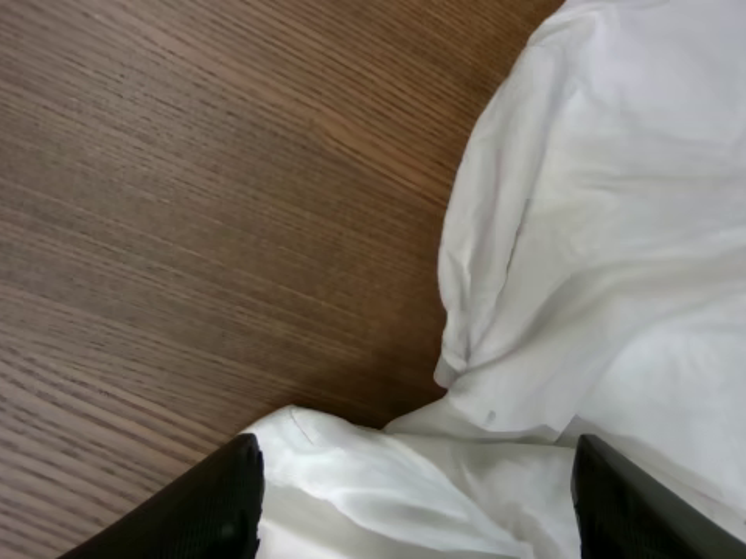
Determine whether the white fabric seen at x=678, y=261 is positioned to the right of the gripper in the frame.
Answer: Yes
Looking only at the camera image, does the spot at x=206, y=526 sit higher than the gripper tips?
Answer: No.
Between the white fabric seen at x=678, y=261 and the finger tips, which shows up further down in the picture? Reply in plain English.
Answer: In the picture, the finger tips appear further down.
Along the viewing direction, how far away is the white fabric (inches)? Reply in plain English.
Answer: About 9.1 inches from the camera.
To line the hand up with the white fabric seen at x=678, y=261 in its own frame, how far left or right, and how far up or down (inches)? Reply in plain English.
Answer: Shift 4.7 inches right and 0.8 inches down.
